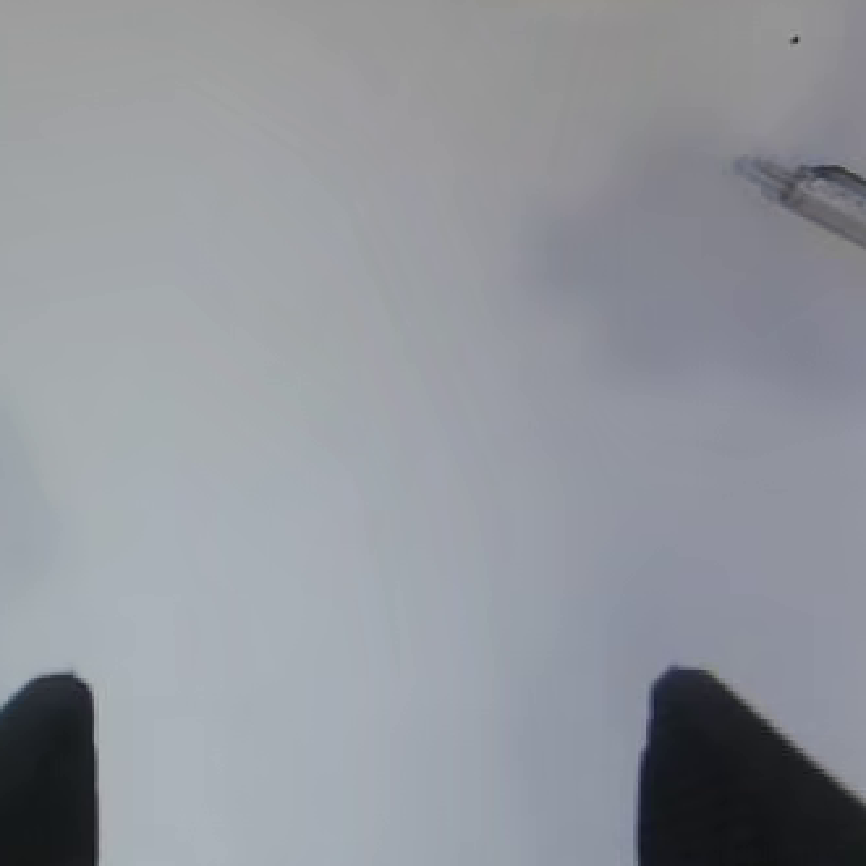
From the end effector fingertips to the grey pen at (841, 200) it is 279mm.
